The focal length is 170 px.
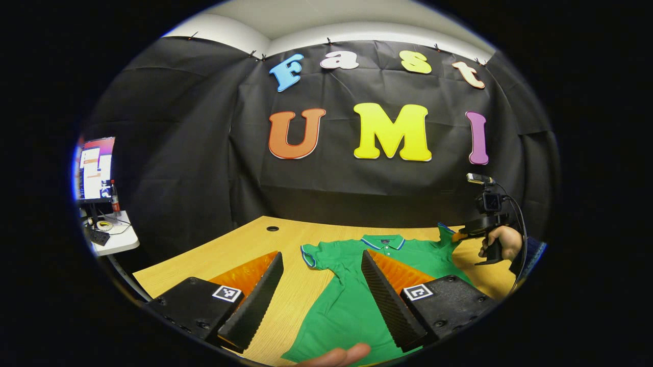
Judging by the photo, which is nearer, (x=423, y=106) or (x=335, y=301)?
(x=335, y=301)

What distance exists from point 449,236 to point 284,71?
1253 mm

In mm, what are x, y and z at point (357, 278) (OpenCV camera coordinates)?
(76, 242, 316)

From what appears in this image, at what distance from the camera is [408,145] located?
0.598 m

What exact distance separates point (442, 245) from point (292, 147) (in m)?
0.764

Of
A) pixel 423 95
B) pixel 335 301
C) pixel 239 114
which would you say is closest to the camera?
pixel 335 301

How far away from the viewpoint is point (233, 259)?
14.06 inches

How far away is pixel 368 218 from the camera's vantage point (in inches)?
26.12

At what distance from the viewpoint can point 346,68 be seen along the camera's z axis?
26.48 inches

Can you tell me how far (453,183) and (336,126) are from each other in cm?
60.3

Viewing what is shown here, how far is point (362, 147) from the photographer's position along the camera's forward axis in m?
0.653

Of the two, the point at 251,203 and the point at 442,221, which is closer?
the point at 442,221

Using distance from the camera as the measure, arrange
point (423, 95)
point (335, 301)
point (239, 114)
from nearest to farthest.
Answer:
point (335, 301) → point (423, 95) → point (239, 114)

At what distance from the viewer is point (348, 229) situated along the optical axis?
65.0cm

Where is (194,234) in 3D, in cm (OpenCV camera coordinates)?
(-64.8, 27.3, 58.3)

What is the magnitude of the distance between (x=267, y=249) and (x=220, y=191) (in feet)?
1.650

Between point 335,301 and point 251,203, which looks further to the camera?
point 251,203

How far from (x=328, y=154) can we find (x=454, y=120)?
2.121 ft

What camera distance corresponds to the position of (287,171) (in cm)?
72.8

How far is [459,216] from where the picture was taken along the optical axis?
0.573 meters

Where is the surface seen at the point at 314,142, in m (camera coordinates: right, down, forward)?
(-0.047, -0.222, 0.708)

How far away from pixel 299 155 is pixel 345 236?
1.451 ft

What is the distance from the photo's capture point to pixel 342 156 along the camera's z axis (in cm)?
67.4
